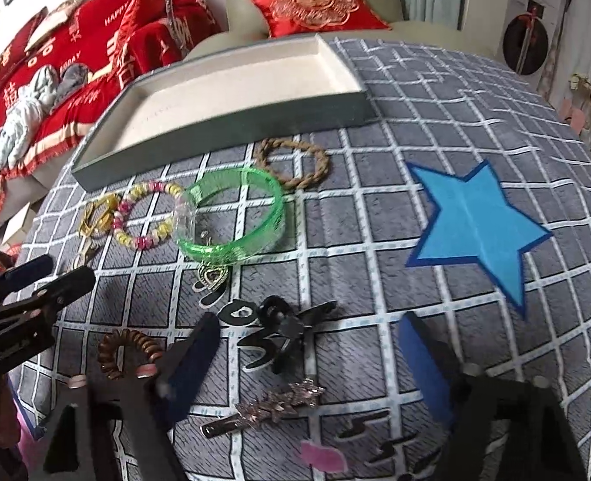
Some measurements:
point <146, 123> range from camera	10.5 inches
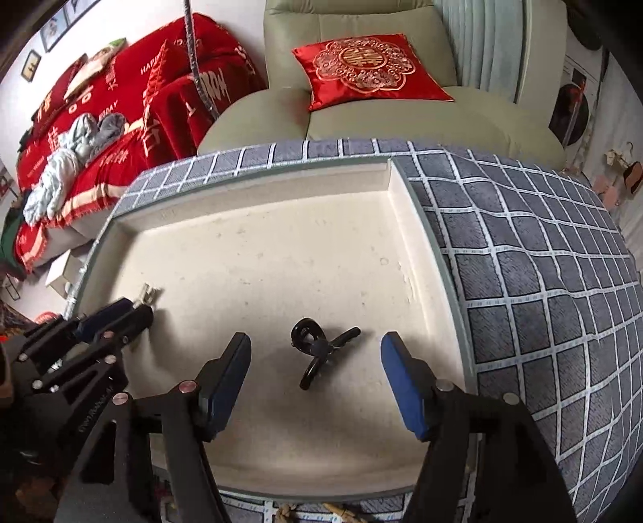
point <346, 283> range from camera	6.2 inches
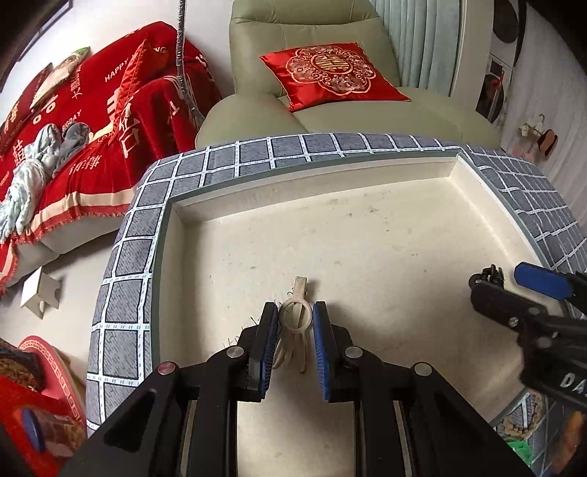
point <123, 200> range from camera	23.6 inches
